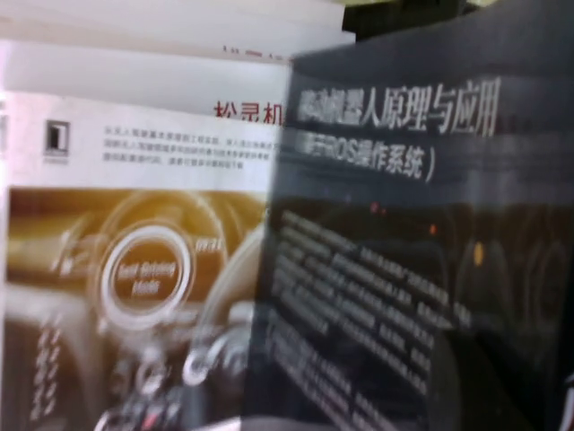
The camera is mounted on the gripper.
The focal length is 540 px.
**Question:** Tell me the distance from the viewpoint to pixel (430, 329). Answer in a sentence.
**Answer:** Pixel (430, 329) appears at a camera distance of 13.6 cm.

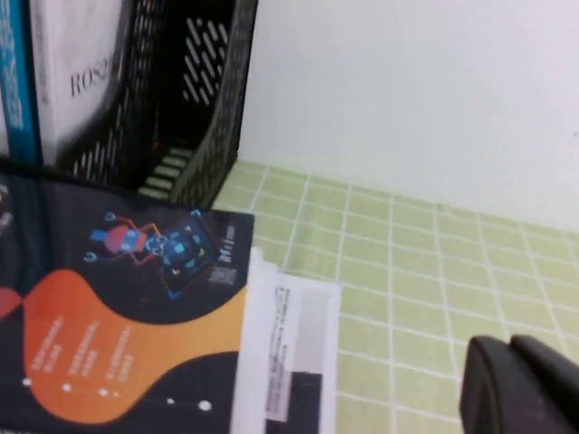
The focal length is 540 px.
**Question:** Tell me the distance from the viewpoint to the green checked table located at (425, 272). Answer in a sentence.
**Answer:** The green checked table located at (425, 272) appears at a camera distance of 50.9 cm.

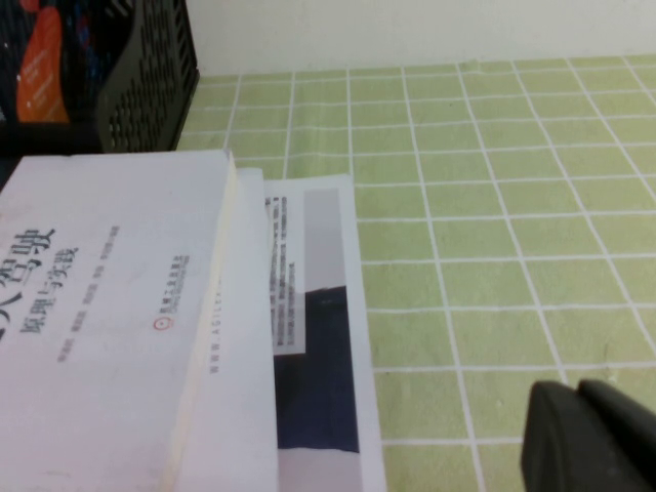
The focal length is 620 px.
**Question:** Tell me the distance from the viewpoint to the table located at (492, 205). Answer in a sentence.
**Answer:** The table located at (492, 205) appears at a camera distance of 39.9 cm.

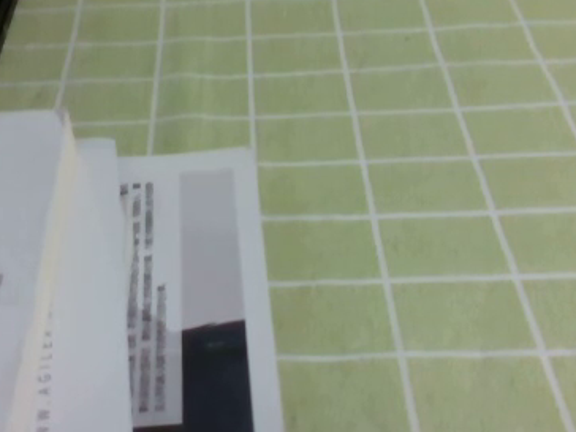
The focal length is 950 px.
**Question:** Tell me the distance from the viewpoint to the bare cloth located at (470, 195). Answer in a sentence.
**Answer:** The bare cloth located at (470, 195) appears at a camera distance of 40.8 cm.

